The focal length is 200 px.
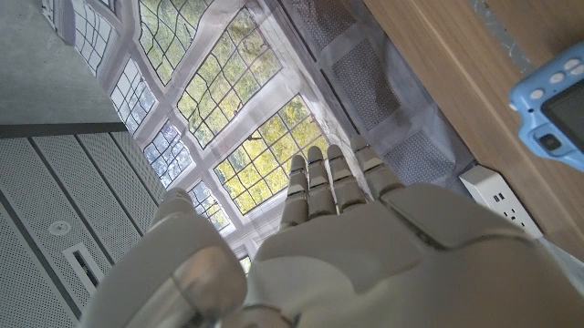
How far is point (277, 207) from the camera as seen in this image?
0.587 metres

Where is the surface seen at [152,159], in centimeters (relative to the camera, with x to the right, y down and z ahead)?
(-50.7, -3.2, 76.6)

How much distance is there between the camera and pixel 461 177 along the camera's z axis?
45.4 centimetres

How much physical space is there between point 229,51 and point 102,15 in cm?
51.6

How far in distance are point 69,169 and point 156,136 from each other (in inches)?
37.36

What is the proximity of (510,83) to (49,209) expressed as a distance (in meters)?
1.703

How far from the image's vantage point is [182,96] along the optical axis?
626 millimetres

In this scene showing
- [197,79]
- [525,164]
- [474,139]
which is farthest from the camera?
[197,79]

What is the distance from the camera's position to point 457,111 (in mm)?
390

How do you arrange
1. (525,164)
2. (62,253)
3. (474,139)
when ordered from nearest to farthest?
(525,164)
(474,139)
(62,253)

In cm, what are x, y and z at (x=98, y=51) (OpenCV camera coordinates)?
(-69.2, -39.6, 74.2)

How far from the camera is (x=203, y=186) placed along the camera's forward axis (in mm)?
681

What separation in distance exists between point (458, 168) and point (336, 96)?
1.030 ft

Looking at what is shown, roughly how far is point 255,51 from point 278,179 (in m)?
0.302

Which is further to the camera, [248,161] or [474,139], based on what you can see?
[248,161]

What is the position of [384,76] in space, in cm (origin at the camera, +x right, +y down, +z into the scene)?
(22.9, -20.0, 47.8)

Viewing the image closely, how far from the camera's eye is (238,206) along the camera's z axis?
644 millimetres

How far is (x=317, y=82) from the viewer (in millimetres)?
481

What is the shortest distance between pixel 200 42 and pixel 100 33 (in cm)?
46.4

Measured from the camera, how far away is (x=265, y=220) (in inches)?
24.22

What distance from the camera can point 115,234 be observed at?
1.202 meters

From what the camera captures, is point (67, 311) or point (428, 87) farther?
point (67, 311)

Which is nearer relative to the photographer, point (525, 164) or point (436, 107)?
point (525, 164)
